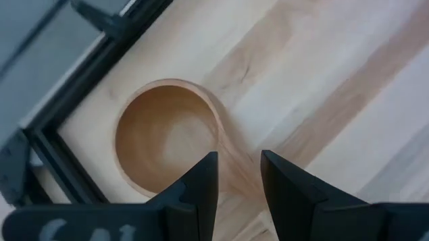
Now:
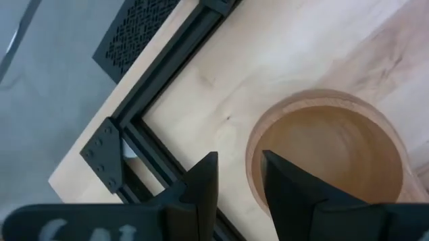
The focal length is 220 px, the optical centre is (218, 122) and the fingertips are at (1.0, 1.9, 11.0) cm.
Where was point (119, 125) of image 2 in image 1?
[30, 133]
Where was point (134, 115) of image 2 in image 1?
[46, 125]
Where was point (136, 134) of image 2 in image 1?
[45, 143]
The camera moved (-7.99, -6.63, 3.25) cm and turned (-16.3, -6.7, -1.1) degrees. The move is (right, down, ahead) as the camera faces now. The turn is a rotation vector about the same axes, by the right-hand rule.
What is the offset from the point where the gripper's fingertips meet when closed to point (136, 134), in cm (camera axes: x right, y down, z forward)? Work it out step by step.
In image 1: (45, 143)
Lens distortion: small
Without the rotation = (45, 143) rotated by (16.3, 6.7, 1.1) degrees = (81, 78)
Shift in y = 78 - 134 = -56 px
Pixels from centre = 78 - 122 = -44 px
Depth = (focal length · move down - pixels from centre · move ahead) / shift = (220 · (-6.63) - (-44) · 3.25) / (-56) = (-1458.6 - (-143)) / (-56) = -1315.6 / (-56) = 23.5 cm
Right of the camera = (x - centre x) · depth / focal length = (136 - 218) · 23.5 / 220 = -8.8 cm
Down from the camera = (y - centre y) · depth / focal length = (134 - 122) · 23.5 / 220 = 1.3 cm
Offset = (right, down, depth) - fingertips = (-8.8, 1.3, 23.5) - (1.0, 1.9, 11.0) = (-9.8, -0.6, 12.5) cm
If I closed now, would that point be between the fingertips? no
